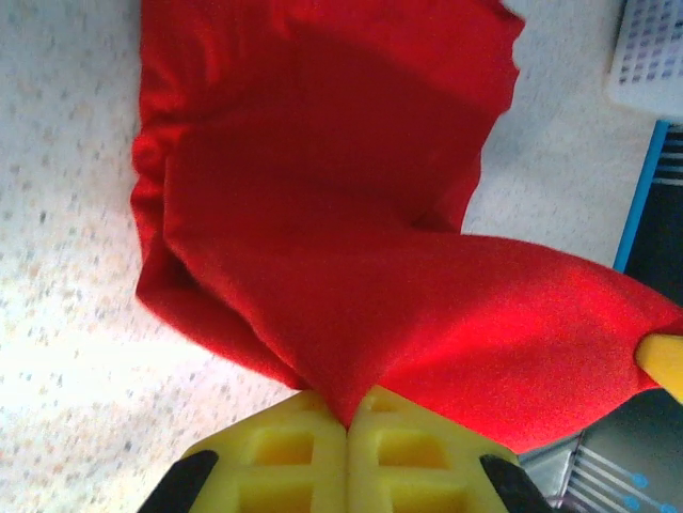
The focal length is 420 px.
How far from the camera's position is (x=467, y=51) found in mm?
286

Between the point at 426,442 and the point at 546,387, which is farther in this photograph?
the point at 546,387

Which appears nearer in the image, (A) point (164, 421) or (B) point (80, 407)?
(B) point (80, 407)

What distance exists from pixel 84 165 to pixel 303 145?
107 mm

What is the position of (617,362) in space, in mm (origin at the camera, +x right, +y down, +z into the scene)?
(125, 48, 186)

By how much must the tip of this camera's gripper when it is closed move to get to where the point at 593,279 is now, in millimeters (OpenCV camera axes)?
(104, -24, 79)

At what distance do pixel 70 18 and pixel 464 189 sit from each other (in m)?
0.260

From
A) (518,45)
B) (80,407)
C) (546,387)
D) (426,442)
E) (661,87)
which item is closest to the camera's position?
(426,442)

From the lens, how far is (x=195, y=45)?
18.6cm

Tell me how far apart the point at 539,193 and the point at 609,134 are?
14.9cm

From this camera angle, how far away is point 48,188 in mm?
179

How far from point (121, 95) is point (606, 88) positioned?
1.564 feet

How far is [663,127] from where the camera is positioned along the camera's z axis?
1.865 ft

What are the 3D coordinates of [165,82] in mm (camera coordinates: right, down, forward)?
(-79, -77, 185)

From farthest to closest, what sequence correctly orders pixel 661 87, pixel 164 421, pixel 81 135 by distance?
pixel 661 87 > pixel 164 421 > pixel 81 135

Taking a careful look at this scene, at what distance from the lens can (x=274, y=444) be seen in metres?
0.071

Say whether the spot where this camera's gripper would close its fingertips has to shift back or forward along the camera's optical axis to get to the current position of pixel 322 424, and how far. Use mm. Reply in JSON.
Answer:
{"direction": "back", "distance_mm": 22}

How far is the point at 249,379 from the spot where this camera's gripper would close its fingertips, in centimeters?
18.7

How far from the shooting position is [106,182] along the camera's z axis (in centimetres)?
19.2

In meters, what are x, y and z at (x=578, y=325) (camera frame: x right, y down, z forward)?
(0.099, 0.029, 0.171)

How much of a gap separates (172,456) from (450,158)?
0.875 ft

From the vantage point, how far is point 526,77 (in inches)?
14.13

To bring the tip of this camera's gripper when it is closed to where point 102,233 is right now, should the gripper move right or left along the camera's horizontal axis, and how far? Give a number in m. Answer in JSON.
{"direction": "left", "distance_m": 0.115}

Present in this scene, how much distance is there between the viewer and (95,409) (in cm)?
21.3

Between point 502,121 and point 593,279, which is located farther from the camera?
point 502,121

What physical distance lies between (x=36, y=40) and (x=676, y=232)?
28.49 inches

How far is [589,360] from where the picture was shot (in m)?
0.176
